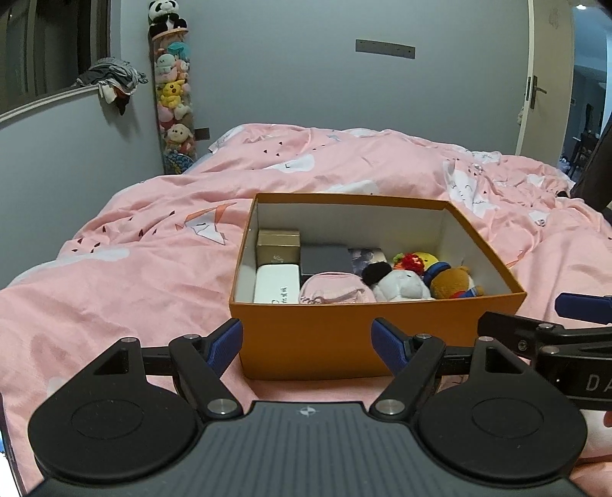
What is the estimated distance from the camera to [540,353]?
0.091m

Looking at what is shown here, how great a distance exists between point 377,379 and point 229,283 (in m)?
0.214

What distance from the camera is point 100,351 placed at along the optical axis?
7.44 inches

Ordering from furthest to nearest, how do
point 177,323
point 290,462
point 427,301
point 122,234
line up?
point 122,234 → point 177,323 → point 427,301 → point 290,462

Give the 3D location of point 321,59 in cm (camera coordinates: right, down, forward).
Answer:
(9.6, -137.6, 165.8)

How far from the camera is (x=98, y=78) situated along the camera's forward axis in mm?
1030

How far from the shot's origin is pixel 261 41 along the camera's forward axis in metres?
1.573

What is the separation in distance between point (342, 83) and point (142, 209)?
1781 mm

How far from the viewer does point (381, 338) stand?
0.406ft

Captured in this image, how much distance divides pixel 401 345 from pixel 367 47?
84.51 inches

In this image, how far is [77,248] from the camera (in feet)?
1.325

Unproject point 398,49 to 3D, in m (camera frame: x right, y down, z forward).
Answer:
(0.653, -1.471, 1.571)

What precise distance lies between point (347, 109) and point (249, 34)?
92.1 centimetres

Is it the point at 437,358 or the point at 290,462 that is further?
the point at 437,358

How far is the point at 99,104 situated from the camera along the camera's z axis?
3.640 ft

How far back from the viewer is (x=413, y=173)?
55.4cm

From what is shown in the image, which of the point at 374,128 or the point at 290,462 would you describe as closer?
the point at 290,462
